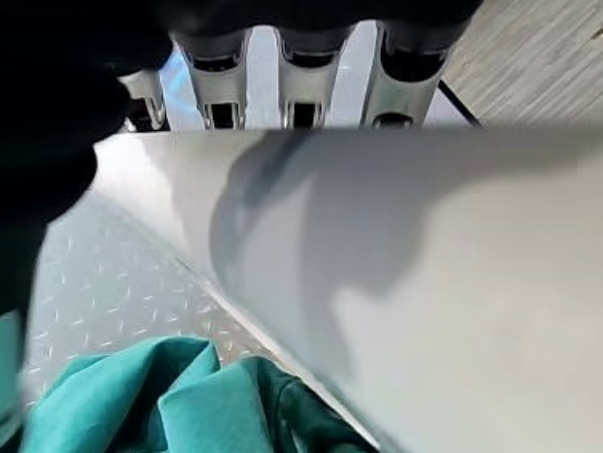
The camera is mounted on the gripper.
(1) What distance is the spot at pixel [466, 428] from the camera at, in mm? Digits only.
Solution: 61
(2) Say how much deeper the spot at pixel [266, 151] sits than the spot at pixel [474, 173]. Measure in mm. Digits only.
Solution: 30
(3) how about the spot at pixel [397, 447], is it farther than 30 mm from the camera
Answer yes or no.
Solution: yes
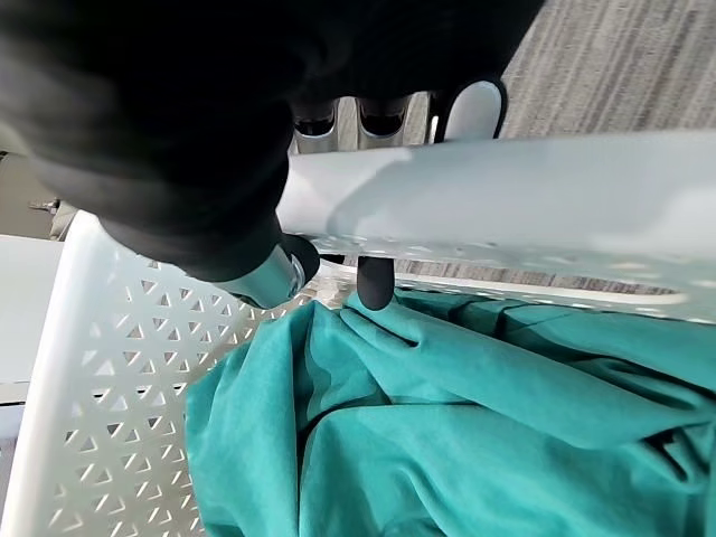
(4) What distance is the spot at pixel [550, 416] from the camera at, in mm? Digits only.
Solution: 124
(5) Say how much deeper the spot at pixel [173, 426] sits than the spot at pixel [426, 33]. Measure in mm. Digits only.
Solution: 113
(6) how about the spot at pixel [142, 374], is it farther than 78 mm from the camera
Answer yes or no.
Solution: yes
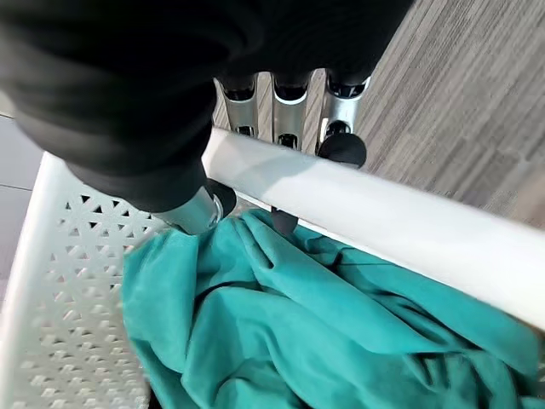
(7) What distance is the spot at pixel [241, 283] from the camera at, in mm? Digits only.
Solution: 165
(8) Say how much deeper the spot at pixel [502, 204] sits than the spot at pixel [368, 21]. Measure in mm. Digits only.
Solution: 523
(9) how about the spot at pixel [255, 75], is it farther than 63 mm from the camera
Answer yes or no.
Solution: yes
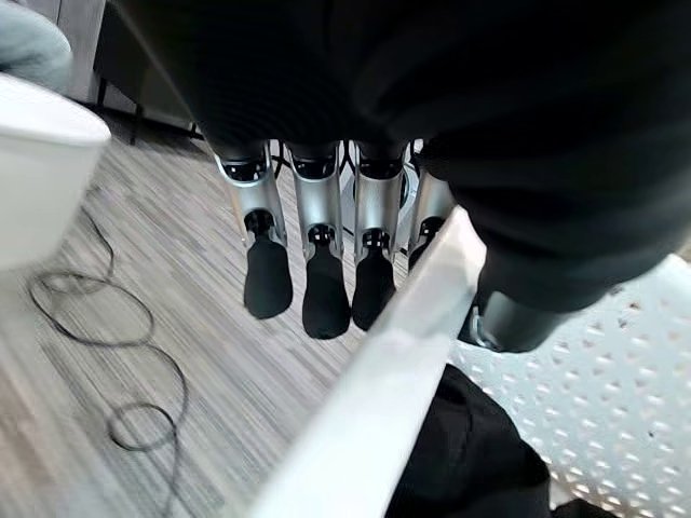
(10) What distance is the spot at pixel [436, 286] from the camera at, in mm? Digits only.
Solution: 95
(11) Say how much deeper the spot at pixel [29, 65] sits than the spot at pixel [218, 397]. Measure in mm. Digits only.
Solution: 208
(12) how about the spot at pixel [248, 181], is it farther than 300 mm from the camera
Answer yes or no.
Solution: no
